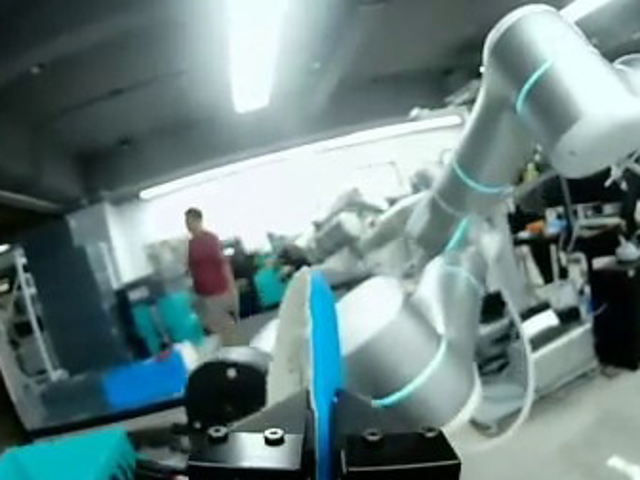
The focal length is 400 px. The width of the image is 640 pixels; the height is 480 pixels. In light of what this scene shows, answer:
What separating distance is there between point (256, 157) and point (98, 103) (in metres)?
2.382

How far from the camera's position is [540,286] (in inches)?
85.75

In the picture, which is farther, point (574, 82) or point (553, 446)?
point (553, 446)

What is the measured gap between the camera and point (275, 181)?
5.695 m

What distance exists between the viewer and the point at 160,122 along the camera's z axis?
4.983 metres

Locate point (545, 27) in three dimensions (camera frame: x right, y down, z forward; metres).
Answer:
(0.228, -0.218, 0.321)

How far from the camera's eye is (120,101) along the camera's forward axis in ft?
13.238

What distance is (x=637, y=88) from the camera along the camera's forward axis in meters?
0.307

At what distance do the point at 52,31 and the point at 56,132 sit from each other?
7.327 feet

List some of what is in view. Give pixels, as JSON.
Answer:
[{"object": "insole", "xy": [326, 431]}]

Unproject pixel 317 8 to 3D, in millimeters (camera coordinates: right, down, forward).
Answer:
(-29, -2106, 3233)

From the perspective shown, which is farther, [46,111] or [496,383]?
[46,111]

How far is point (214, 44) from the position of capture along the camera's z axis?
11.500 ft

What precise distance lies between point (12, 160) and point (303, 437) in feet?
16.130

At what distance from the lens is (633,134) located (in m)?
0.308

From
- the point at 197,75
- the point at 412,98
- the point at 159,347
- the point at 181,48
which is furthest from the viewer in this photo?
the point at 412,98

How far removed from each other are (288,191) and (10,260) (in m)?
3.831

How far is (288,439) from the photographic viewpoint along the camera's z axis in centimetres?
8.2
